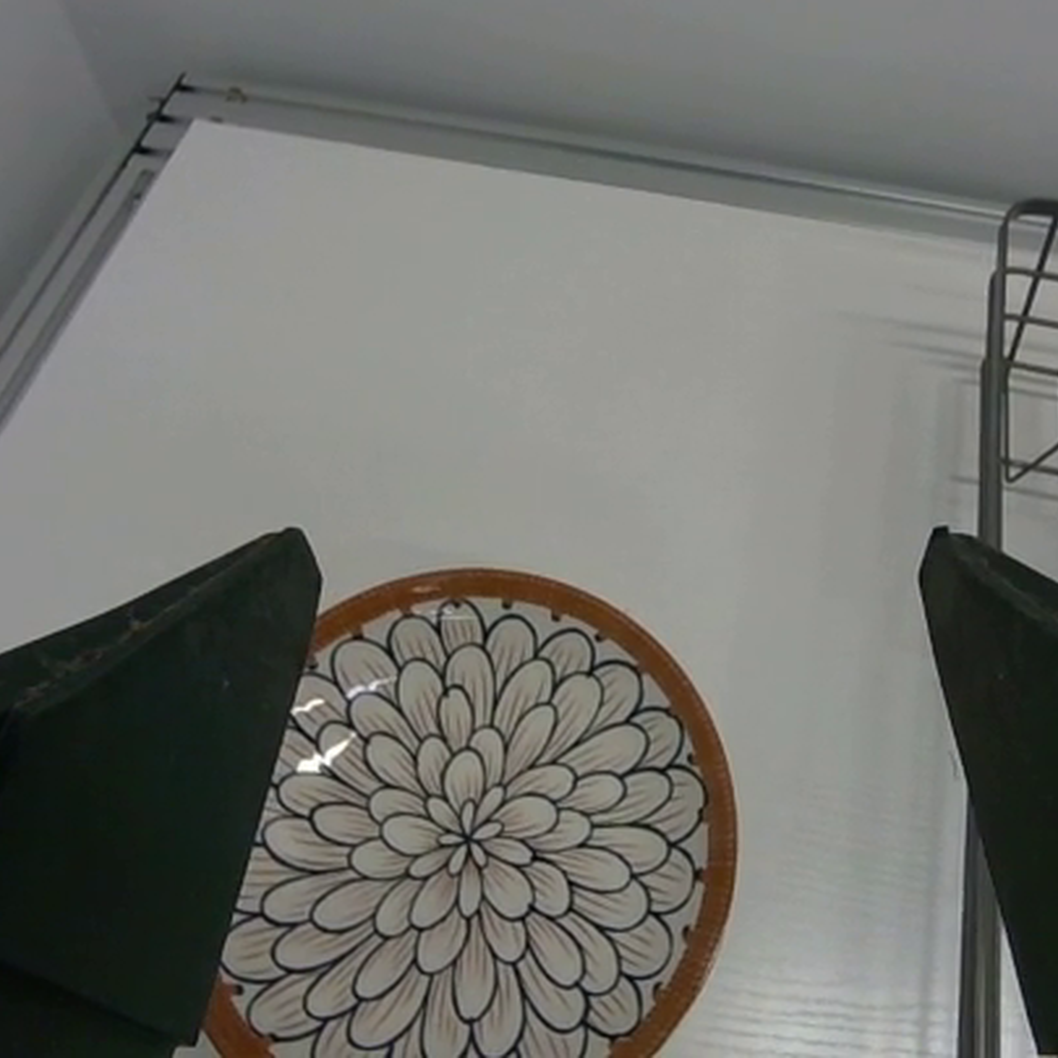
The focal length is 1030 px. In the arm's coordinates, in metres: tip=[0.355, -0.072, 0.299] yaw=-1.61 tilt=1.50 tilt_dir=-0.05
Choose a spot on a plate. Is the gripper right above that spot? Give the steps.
Plate: pixel (497, 855)
Spot straight below the gripper: (568, 935)
Gap right in the image ≈ -0.028 m
Gap up in the image ≈ 0.028 m
Image right, in the arm's axes = (cos(yaw), sin(yaw)) = (cos(-1.61), sin(-1.61)) = (-0.039, -0.999)
Image up, in the arm's axes = (-sin(yaw), cos(yaw)) = (0.999, -0.039)
Move = gap right × image right + gap up × image up = -0.028 × (-0.039, -0.999) + 0.028 × (0.999, -0.039) = (0.029, 0.027) m
Target = tip + move = (0.355, -0.072) + (0.029, 0.027) = (0.384, -0.045) m
Distance to move = √(0.029² + 0.027²) = 0.040 m
Lined up (within 0.02 m)? 0.040 ≥ 0.02, so no
